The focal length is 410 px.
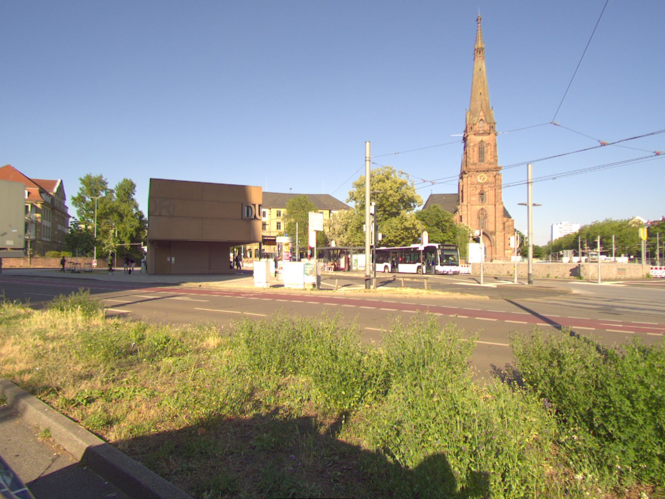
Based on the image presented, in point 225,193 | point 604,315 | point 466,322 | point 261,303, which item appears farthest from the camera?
point 225,193

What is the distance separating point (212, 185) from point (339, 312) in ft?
83.1

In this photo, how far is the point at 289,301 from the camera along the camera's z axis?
1499 centimetres

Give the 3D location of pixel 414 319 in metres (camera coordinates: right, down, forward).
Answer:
(2.09, 1.75, 10.73)

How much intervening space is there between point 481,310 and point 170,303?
33.6ft

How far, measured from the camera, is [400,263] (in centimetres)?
4260

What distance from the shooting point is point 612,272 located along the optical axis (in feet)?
120

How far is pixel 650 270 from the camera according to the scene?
127 ft

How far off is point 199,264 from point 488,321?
30.6 meters

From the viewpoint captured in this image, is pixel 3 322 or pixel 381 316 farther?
pixel 381 316

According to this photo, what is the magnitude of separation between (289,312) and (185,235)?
23.8 m

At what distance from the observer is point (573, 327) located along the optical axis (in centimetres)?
974

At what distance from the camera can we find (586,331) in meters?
9.37

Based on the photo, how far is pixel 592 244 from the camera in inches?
1259

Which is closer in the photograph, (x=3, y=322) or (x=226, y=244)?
(x=3, y=322)

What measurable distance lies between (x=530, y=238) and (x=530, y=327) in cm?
1743

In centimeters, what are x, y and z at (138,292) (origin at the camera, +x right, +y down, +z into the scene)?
(-919, 200, 1924)

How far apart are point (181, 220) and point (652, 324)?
30306 mm

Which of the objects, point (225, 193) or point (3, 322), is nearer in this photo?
point (3, 322)

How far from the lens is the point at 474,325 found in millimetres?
9959

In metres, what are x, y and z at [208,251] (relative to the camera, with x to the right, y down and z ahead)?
(-11.30, 0.17, 37.00)

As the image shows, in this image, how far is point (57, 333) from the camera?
24.5ft

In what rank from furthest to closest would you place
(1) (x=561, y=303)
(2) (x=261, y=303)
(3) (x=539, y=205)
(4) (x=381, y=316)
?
(3) (x=539, y=205), (1) (x=561, y=303), (2) (x=261, y=303), (4) (x=381, y=316)
